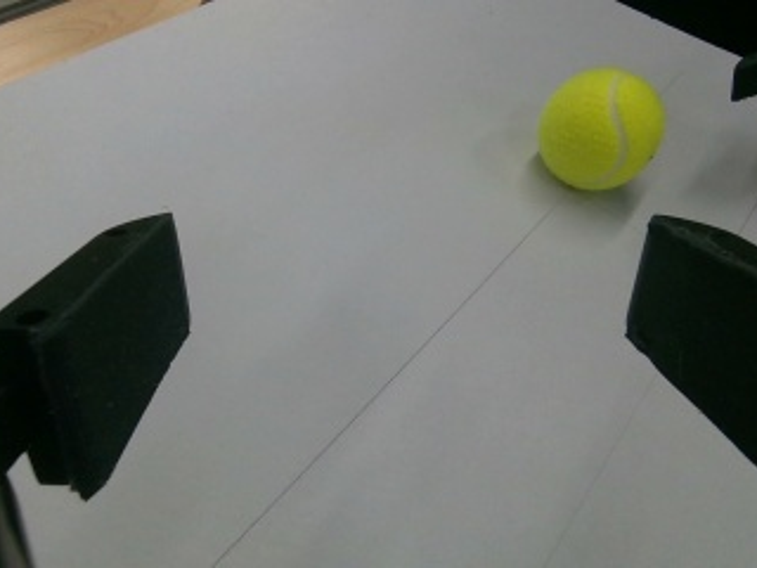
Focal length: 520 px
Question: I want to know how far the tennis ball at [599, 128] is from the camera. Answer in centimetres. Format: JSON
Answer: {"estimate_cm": 26.7}

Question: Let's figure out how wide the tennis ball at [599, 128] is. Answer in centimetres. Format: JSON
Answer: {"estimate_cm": 6.4}

